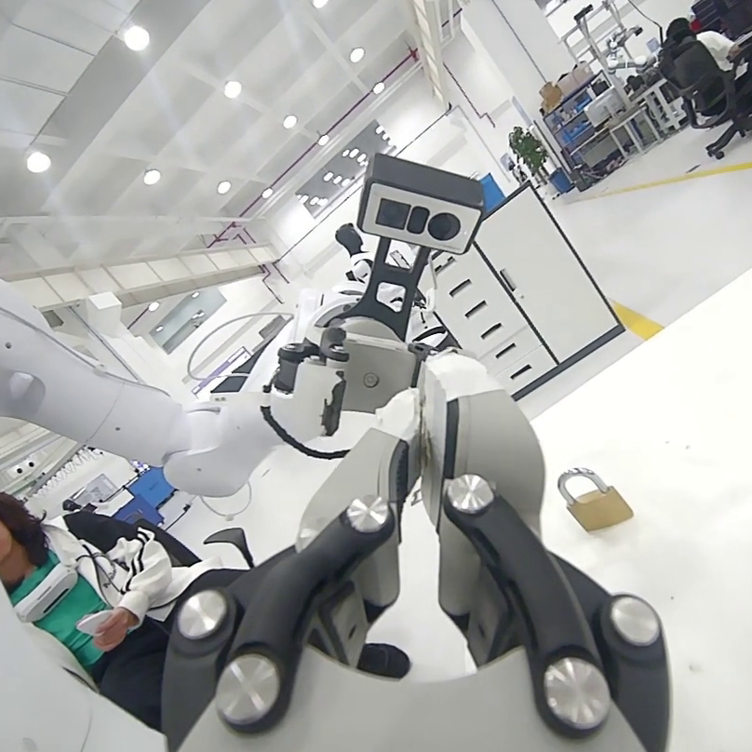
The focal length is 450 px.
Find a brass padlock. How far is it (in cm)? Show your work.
Location: (596, 510)
Edge pixels: (573, 515), (608, 486)
Apparent size = sqrt((608 - 573)^2 + (515 - 486)^2) = 45 px
True size ≈ 4.0 cm
Distance = focal length * true size / apparent size = 450 * 4.0 / 45 = 40.0 cm
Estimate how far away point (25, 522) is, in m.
1.299
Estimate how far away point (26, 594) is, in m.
1.269
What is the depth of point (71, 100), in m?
3.189
